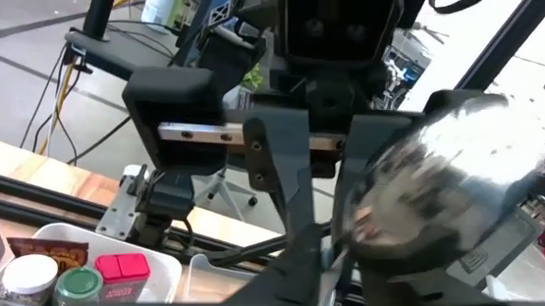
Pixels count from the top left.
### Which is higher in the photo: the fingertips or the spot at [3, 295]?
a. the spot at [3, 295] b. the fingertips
b

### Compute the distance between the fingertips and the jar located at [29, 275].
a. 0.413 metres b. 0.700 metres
a

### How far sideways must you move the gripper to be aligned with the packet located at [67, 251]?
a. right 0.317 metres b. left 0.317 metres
b

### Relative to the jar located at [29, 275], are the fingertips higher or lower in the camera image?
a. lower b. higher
b

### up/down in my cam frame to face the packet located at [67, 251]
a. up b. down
b

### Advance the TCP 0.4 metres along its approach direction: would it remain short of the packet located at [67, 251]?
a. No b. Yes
a

